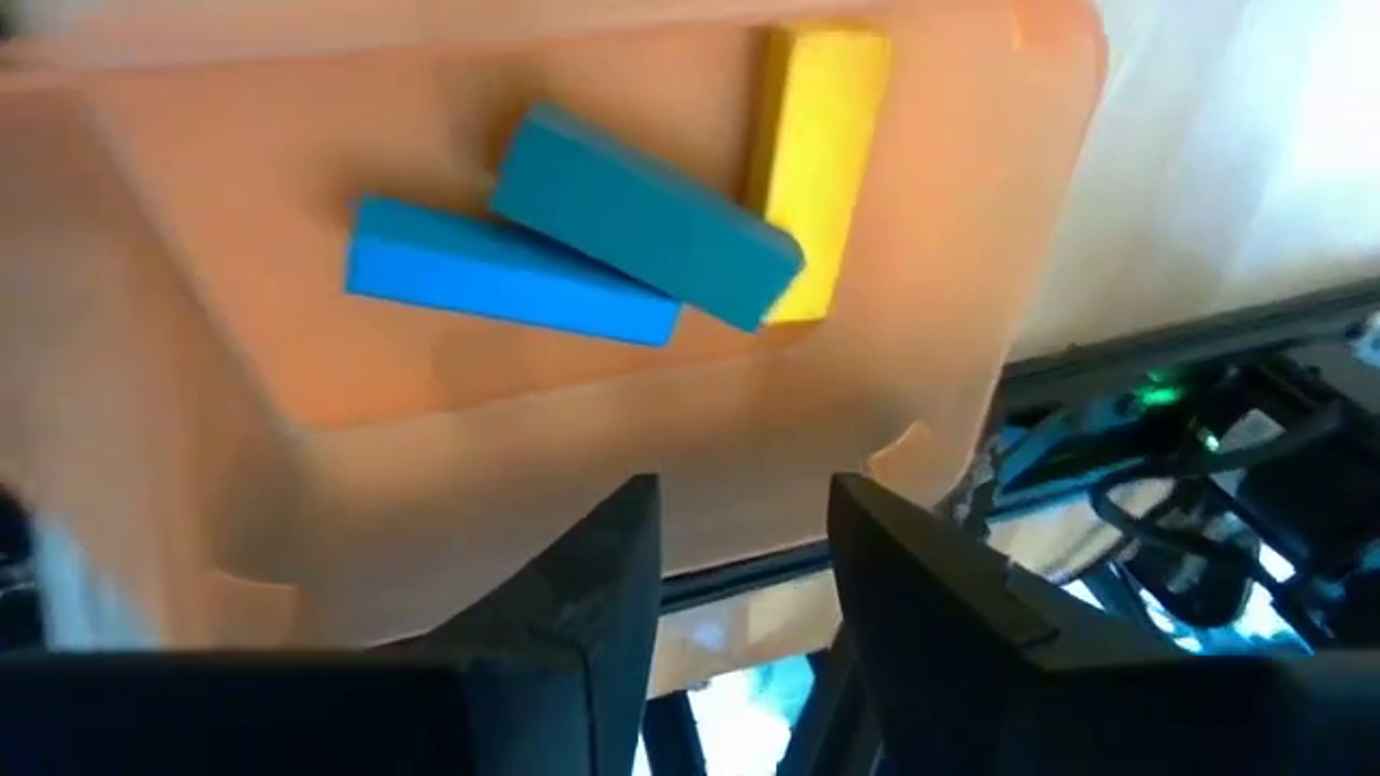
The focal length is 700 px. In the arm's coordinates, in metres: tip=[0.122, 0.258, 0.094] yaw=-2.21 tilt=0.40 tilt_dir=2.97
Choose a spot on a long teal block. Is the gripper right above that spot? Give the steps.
Long teal block: at (587, 190)
Where the gripper would land: (674, 265)
Offset right in the picture ≈ -0.018 m
Offset up in the picture ≈ 0.018 m
Picture right, in the arm's axes = (cos(yaw), sin(yaw)) = (cos(-2.21), sin(-2.21)) = (-0.597, -0.803)
Picture up, in the arm's axes = (-sin(yaw), cos(yaw)) = (0.803, -0.597)
Move = offset right × picture right + offset up × picture up = -0.018 × (-0.597, -0.803) + 0.018 × (0.803, -0.597) = (0.025, 0.004) m
Target = tip + move = (0.122, 0.258) + (0.025, 0.004) = (0.147, 0.262) m
Length of the move = √(0.025² + 0.004²) = 0.025 m
Lined up (within 0.02 m)? 0.025 ≥ 0.02, so no
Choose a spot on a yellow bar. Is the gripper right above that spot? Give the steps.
Yellow bar: at (826, 61)
Where the gripper would land: (674, 265)
Offset right in the picture ≈ 0.037 m
Offset up in the picture ≈ 0.039 m
Picture right, in the arm's axes = (cos(yaw), sin(yaw)) = (cos(-2.21), sin(-2.21)) = (-0.597, -0.803)
Picture up, in the arm's axes = (-sin(yaw), cos(yaw)) = (0.803, -0.597)
Move = offset right × picture right + offset up × picture up = 0.037 × (-0.597, -0.803) + 0.039 × (0.803, -0.597) = (0.009, -0.053) m
Target = tip + move = (0.122, 0.258) + (0.009, -0.053) = (0.131, 0.205) m
Length of the move = √(0.009² + (-0.053)²) = 0.054 m
Lined up (within 0.02 m)? 0.054 ≥ 0.02, so no
